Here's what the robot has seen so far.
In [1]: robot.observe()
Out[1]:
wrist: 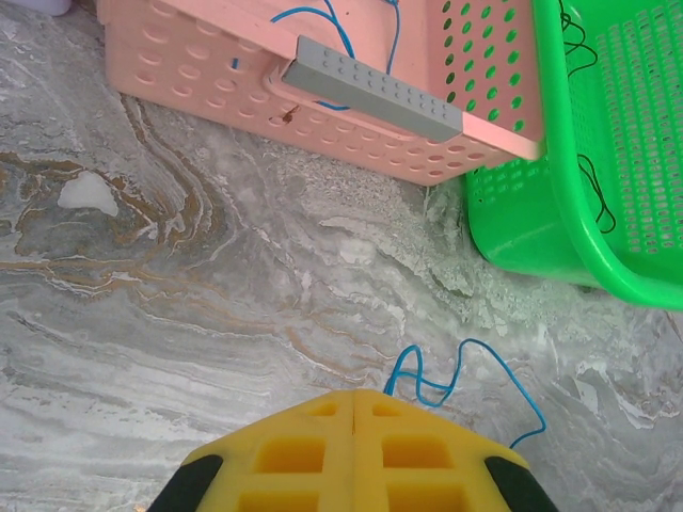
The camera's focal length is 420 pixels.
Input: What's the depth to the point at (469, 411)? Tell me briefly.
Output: 26.0 centimeters from the camera.
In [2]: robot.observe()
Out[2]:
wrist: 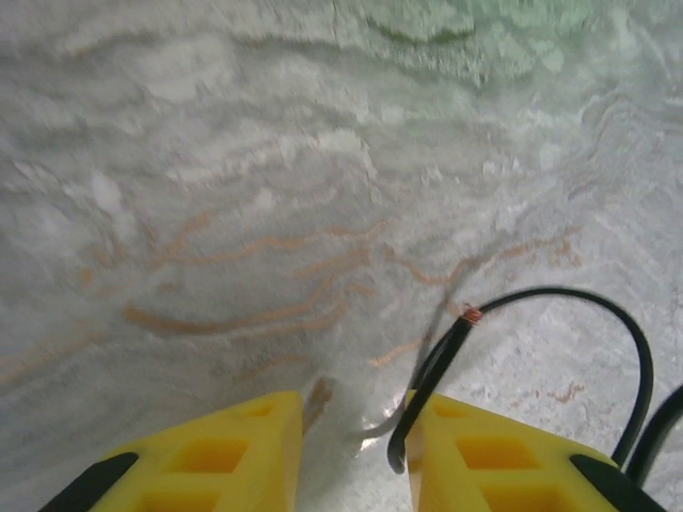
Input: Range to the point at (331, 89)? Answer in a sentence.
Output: That's 11.7 centimeters.
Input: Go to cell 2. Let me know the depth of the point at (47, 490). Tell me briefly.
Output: 8.4 centimeters.
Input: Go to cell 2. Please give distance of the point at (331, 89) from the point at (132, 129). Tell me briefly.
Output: About 5.3 centimeters apart.
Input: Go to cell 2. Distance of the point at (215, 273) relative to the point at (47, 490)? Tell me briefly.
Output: Estimated: 5.5 centimeters.
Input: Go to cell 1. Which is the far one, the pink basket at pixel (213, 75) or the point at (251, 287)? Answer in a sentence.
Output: The more distant is the point at (251, 287).
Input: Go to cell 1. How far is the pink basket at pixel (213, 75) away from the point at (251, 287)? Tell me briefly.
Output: Just about 9.5 centimeters.
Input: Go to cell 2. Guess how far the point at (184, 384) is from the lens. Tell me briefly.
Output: Close to 9.6 centimeters.
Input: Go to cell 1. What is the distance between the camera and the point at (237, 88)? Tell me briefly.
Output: 17.2 centimeters or so.
